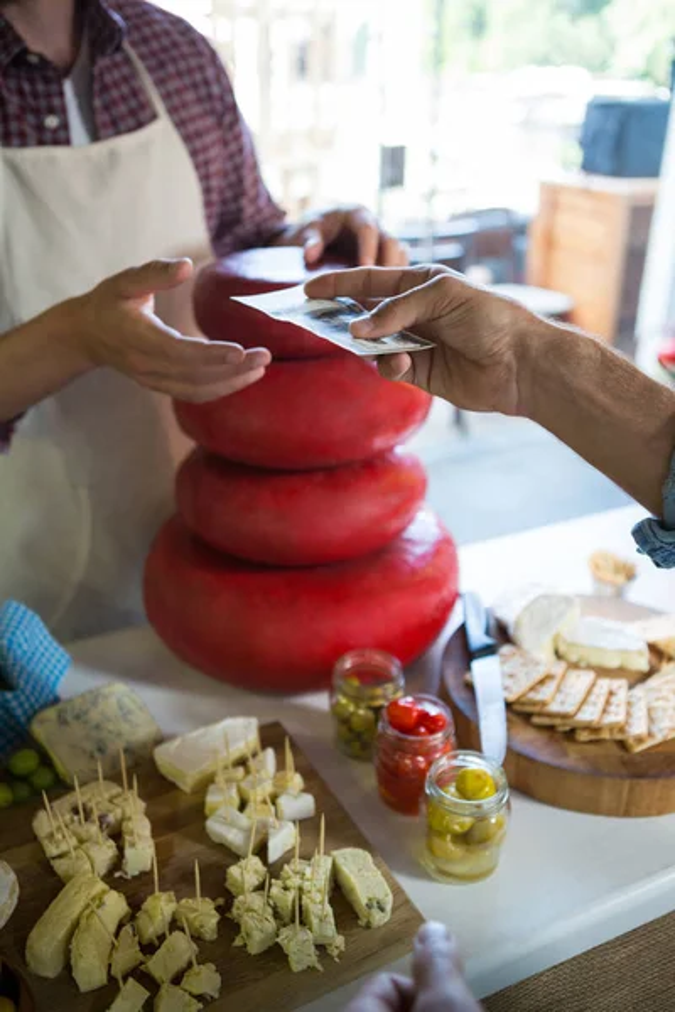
> What distance separates the blue cheese wedge near (97,732) from the banknote near (329,321)?
35.8 cm
> Work out which of the sliced cheese near (61,925) and the knife is closer to the camera.
the sliced cheese
> How far is the blue cheese wedge near (97,732) from me, looking through this camera?
112.4 cm
> dist the sliced cheese near (61,925) to the glass jar of olive near (464,817)?
27.6 cm
